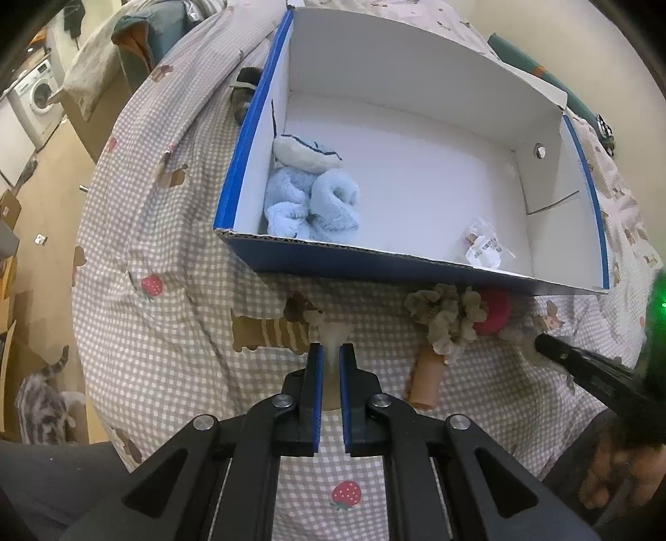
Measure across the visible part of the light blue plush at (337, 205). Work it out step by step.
True size ≈ 3.5 cm
Opposite edges: (309, 206), (353, 205)
Apparent size = √((353 - 309)² + (206 - 205)²) = 44 px
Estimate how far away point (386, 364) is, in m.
0.197
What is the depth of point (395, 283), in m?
0.212
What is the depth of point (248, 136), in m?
0.112
